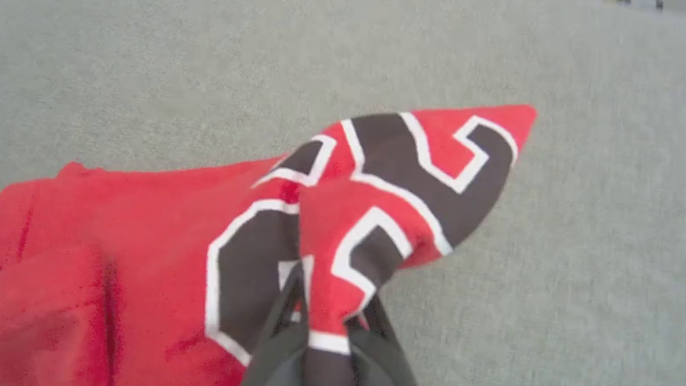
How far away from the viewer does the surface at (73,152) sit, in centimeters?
approximately 23.5 centimeters
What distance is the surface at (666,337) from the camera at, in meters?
approximately 0.179 meters
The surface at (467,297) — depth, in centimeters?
approximately 18.7 centimeters
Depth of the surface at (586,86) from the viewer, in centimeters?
approximately 26.3 centimeters
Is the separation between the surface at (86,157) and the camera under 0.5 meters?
yes
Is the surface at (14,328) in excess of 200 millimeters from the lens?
no
